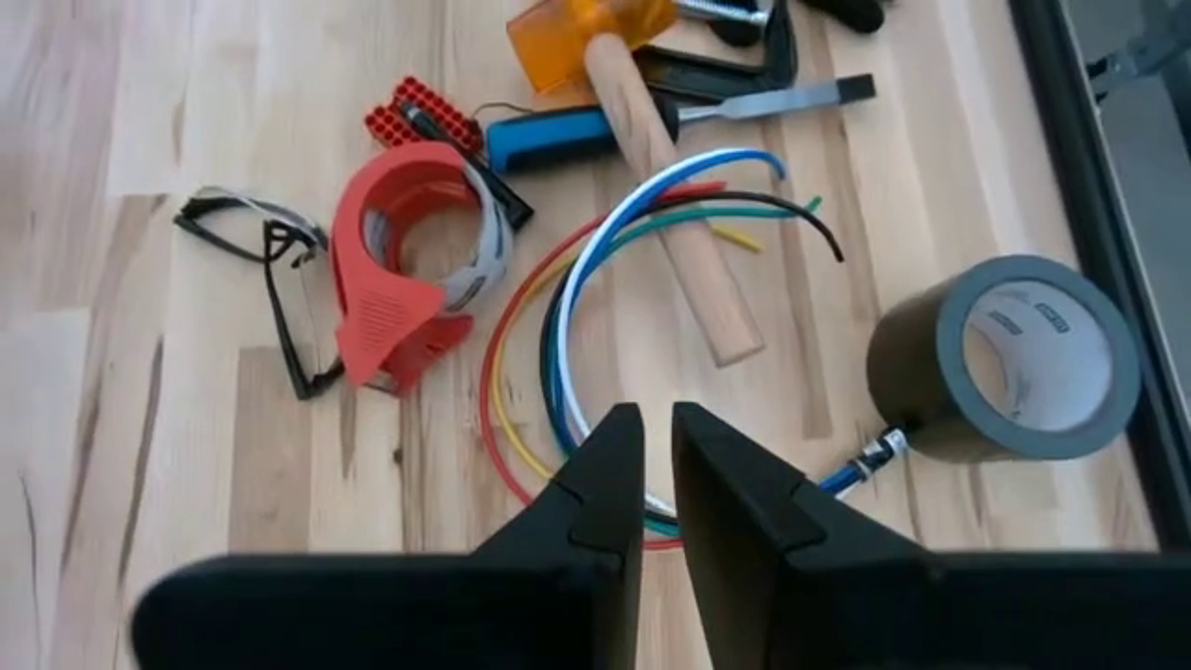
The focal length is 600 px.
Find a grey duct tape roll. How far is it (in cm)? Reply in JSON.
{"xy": [1024, 306], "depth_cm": 33.7}
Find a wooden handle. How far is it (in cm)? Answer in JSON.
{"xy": [717, 304], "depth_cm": 30.3}
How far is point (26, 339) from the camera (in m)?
0.352
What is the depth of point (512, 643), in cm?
3.5
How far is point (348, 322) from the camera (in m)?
0.305
